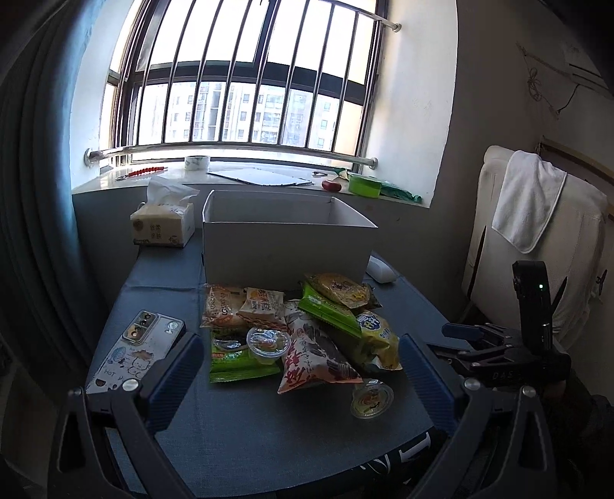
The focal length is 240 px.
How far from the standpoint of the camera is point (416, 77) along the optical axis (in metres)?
0.681

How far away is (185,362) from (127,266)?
643 millimetres

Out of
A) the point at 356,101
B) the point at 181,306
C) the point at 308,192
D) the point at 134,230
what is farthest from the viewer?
the point at 356,101

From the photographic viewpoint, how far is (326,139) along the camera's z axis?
978 millimetres

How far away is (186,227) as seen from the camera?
1.547ft

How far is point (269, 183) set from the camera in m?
0.578

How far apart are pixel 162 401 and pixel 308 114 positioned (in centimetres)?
109.9

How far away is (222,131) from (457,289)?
1383 millimetres

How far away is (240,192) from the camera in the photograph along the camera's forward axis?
18.94 inches

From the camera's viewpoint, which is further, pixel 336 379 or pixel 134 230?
pixel 134 230

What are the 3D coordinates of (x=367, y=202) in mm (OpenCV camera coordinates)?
(198, -194, 681)

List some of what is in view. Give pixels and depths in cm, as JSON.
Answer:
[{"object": "blue-clothed table", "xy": [269, 442], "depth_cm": 17.6}]

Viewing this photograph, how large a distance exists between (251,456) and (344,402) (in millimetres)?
119

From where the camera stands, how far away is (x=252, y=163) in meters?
1.005

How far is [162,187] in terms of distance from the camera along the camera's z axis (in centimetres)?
46.0

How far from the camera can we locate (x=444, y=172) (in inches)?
27.56

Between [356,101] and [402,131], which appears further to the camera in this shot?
[356,101]

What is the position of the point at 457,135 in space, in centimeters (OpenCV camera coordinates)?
(56.9, -47.9, 63.0)
